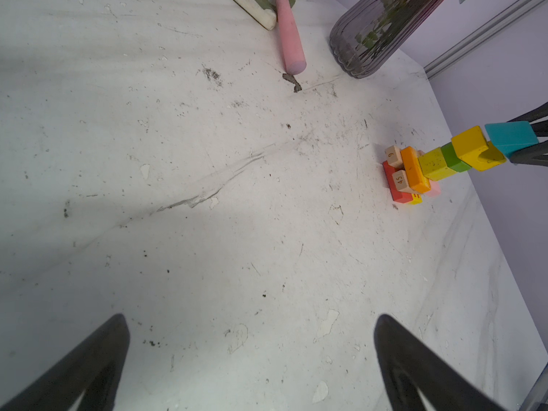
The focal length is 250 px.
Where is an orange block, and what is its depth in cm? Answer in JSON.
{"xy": [419, 182], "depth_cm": 32.9}
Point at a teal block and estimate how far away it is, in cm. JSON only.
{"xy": [511, 135], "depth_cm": 27.1}
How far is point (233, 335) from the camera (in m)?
0.172
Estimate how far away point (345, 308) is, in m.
0.237
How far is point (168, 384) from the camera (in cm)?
14.4
